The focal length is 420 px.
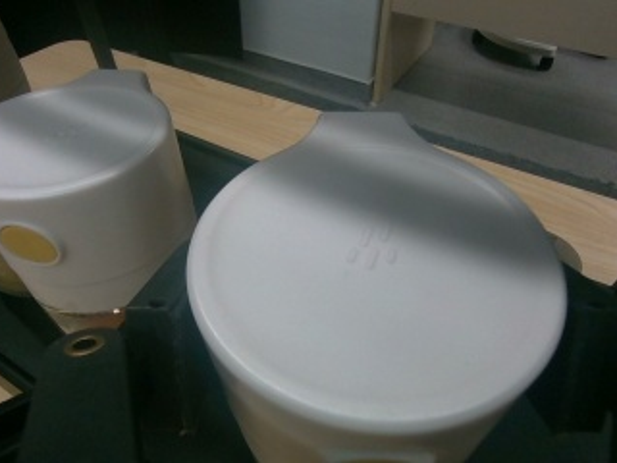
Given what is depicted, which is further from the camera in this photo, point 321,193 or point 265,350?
point 321,193

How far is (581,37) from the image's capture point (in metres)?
1.250

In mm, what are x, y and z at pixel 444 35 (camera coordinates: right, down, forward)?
(729, -1049, 2223)

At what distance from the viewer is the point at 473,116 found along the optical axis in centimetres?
165.6

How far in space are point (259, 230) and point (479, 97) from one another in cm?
192.2

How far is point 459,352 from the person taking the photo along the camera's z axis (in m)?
0.061

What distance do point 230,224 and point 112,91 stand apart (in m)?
0.093

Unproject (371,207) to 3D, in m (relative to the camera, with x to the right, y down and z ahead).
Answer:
(0.012, -0.005, 0.081)

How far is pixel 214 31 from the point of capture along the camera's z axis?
173.2 centimetres

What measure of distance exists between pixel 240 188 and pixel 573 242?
29.2 centimetres

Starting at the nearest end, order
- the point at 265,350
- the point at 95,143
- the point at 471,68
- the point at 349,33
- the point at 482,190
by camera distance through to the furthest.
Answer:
the point at 265,350 → the point at 482,190 → the point at 95,143 → the point at 349,33 → the point at 471,68

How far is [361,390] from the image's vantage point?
0.057 metres

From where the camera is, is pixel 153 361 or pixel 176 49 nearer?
pixel 153 361

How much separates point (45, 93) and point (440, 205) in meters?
0.134

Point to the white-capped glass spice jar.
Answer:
[376, 290]

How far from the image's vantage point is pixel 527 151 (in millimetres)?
1498

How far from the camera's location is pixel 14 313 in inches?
10.00

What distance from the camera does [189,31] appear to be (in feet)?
5.641
